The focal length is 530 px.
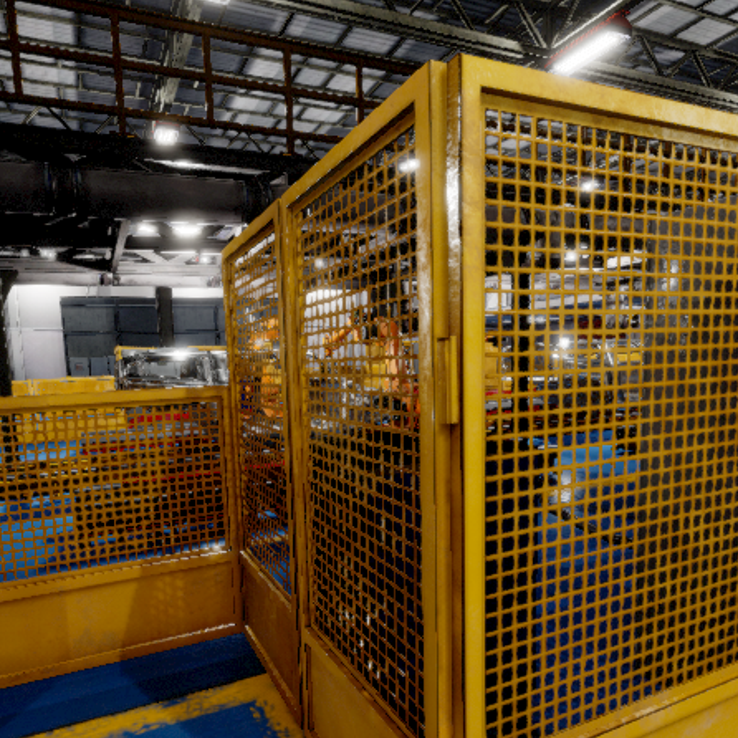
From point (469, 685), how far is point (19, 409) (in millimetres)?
2411

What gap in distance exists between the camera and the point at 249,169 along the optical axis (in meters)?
6.61

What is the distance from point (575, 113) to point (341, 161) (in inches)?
24.2

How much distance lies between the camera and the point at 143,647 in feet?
8.84

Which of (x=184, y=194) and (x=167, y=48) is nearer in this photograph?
(x=184, y=194)

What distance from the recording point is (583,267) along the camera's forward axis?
1224 cm

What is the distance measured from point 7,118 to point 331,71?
9.71m

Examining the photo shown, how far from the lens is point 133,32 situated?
1221 centimetres

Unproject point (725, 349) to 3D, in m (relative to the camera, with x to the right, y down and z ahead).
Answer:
(1.43, -0.05, 2.39)

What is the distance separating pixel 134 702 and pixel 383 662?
1364 millimetres

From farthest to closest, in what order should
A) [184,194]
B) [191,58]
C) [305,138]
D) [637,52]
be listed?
[637,52]
[191,58]
[305,138]
[184,194]

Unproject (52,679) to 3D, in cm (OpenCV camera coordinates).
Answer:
(-168, 164, 245)

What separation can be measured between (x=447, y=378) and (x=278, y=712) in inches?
77.2

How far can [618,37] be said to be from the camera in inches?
464

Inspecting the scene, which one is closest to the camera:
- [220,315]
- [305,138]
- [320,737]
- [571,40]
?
[320,737]

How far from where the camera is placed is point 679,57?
629 inches

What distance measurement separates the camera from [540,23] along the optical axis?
13770 mm

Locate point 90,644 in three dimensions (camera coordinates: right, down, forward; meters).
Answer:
(-1.53, 1.51, 2.58)

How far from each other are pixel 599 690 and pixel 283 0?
37.0 feet

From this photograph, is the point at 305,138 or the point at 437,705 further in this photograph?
the point at 305,138

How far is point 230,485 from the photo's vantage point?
2961 millimetres

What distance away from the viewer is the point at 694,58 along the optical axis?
50.8ft

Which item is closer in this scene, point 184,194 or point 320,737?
point 320,737
